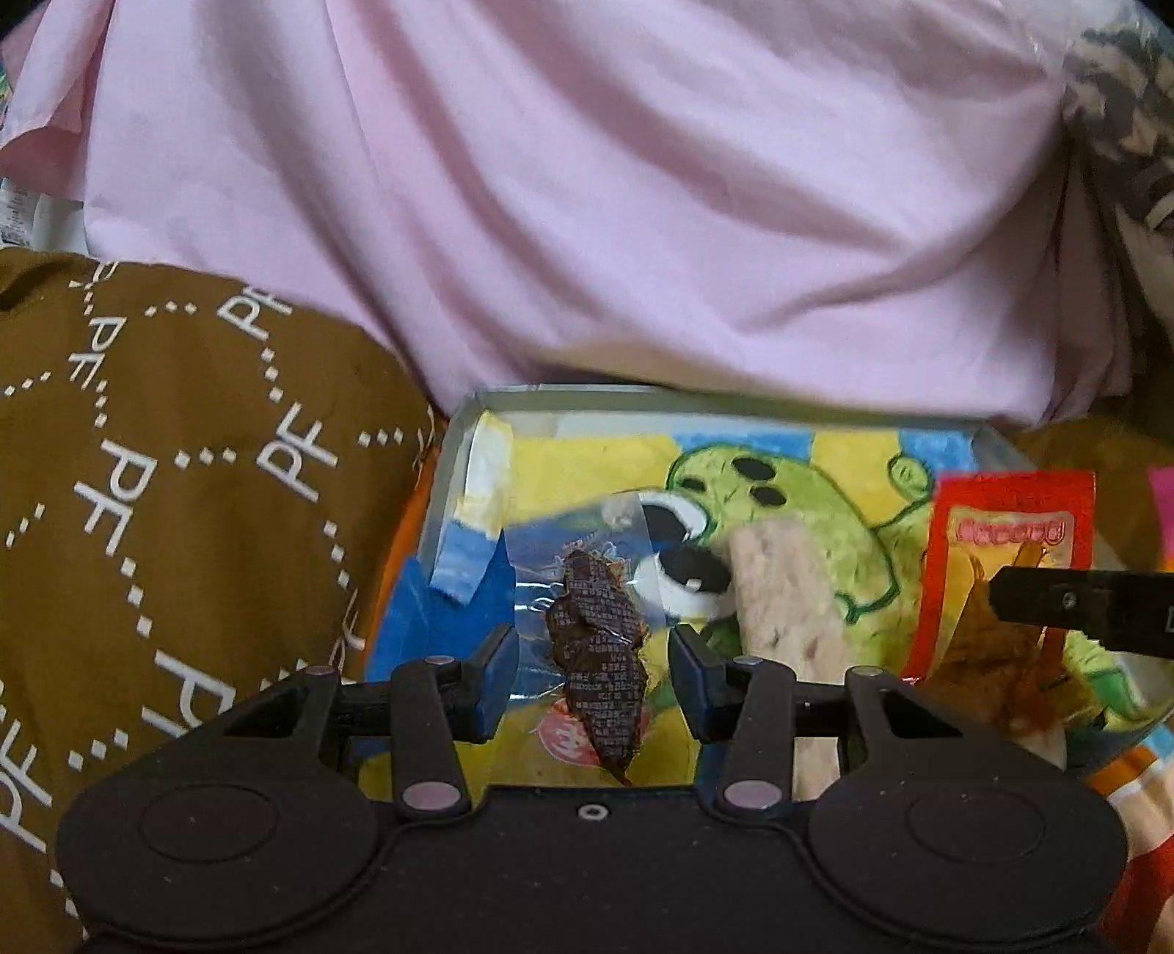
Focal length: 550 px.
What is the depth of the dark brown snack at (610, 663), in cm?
14.8
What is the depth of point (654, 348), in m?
0.275
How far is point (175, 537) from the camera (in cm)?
12.5
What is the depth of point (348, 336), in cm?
20.6
